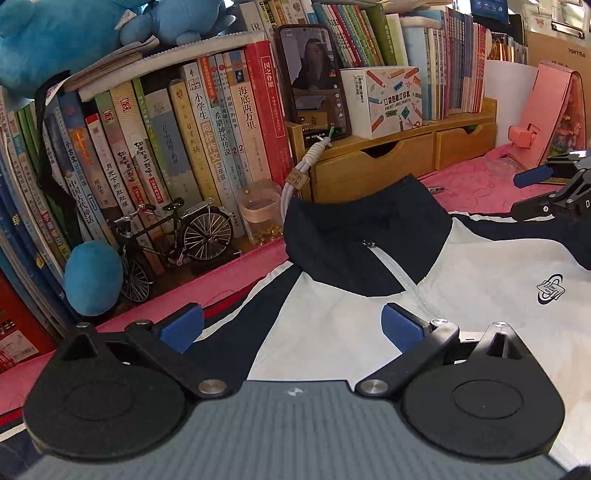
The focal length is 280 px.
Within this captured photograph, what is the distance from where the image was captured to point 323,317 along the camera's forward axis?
0.212 metres

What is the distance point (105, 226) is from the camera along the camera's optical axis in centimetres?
24.5

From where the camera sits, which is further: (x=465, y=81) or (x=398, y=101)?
(x=465, y=81)

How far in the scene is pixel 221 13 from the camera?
0.234 metres

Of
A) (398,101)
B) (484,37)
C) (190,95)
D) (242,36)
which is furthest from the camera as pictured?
(484,37)

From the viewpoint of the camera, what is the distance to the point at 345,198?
0.348 meters

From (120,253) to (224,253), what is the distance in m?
0.123

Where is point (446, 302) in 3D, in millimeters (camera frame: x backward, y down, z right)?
(-202, 53, 127)

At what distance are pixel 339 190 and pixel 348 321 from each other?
18.1 cm

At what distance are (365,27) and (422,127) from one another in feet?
0.597

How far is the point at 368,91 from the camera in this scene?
293 millimetres

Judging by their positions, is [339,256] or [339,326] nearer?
[339,326]

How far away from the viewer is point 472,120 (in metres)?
0.413

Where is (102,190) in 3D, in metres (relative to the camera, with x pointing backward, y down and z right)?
(-0.235, -0.051, -0.201)

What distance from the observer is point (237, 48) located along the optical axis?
0.238 meters

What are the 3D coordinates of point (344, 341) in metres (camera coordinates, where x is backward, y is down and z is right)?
(-0.192, 0.076, 0.037)

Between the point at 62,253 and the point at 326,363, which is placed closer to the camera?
the point at 326,363

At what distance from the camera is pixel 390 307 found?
0.122 m

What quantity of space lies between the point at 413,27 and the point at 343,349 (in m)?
0.465

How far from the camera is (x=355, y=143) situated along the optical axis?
33.1 centimetres

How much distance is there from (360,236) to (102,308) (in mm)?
277

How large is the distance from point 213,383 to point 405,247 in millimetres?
235

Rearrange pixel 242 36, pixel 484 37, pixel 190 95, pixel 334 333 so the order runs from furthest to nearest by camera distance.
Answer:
pixel 484 37, pixel 190 95, pixel 242 36, pixel 334 333
